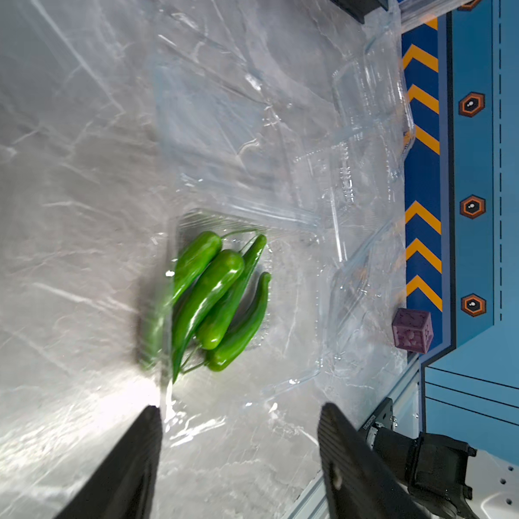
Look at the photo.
Gripper pointing at the curved pepper at x=224, y=269 with under 10 millimetres of offset from its axis?
Answer: no
Project the fingertip-to-curved pepper at x=224, y=269 vector onto the approach axis: how long is it? Spell it out.
Answer: one hundred twenty-eight millimetres
